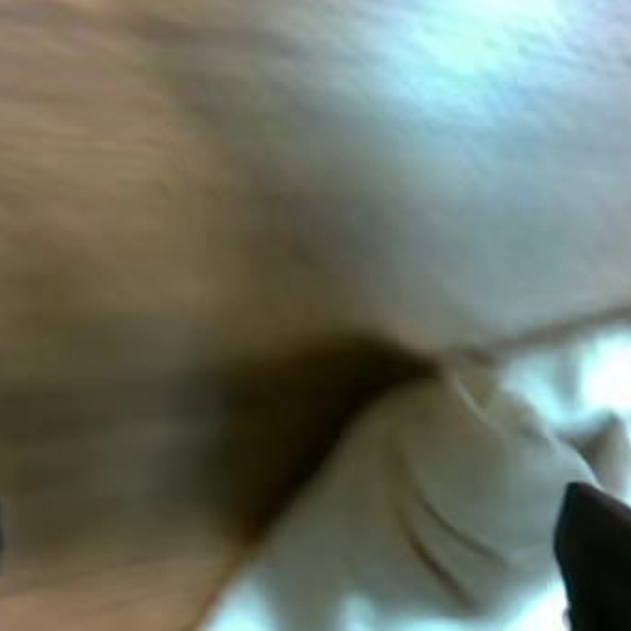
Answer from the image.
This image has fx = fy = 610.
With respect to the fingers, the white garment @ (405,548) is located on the right.
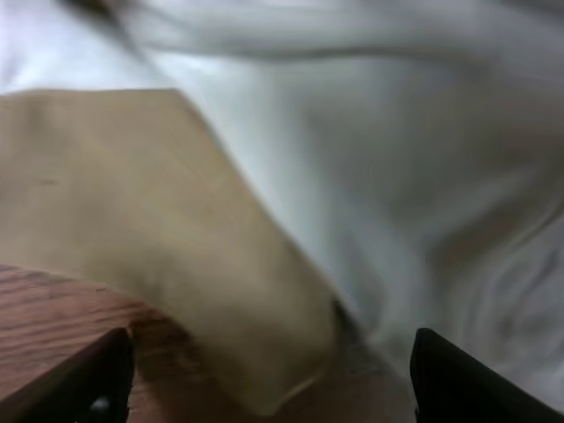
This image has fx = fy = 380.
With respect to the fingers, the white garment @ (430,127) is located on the right.
